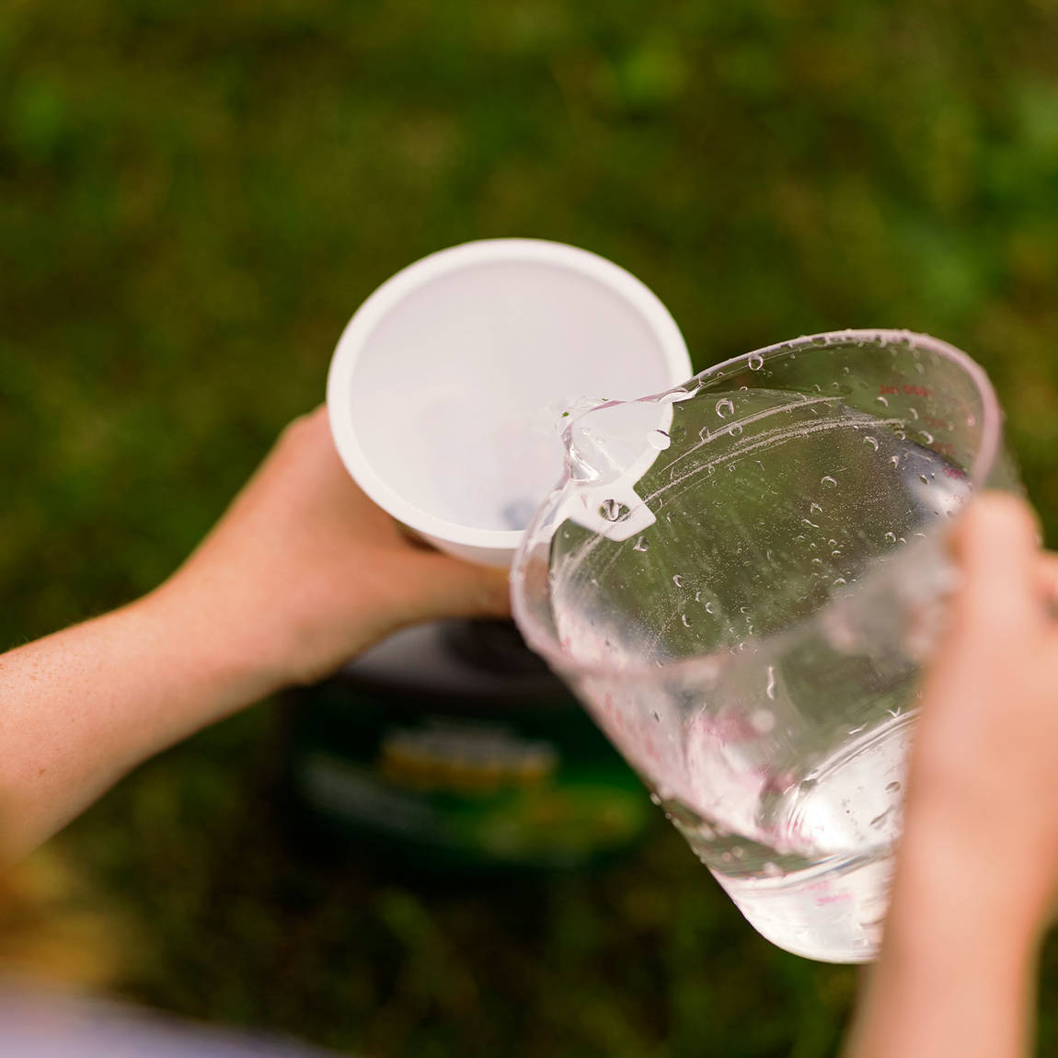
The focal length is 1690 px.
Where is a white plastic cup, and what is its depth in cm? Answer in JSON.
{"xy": [488, 382], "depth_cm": 50.5}
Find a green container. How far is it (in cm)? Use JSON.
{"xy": [458, 757], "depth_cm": 64.5}
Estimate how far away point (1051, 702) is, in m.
0.35
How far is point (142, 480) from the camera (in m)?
0.85
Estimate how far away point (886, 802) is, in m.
0.47
